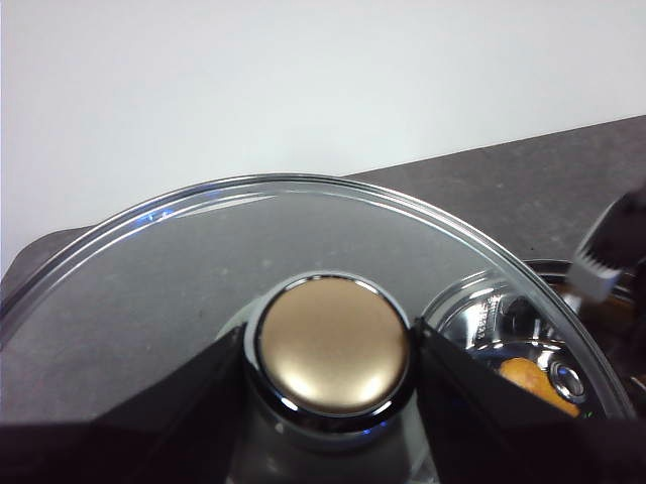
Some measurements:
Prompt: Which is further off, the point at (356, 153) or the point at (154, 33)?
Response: point at (356, 153)

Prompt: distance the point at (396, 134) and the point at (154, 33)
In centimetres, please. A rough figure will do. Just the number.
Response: 43

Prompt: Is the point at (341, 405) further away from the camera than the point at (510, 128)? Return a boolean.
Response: false

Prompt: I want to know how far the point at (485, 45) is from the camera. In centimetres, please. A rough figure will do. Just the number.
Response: 78

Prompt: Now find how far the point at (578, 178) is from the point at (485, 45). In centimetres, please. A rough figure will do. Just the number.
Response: 27

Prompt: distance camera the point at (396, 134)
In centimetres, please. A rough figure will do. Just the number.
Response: 85

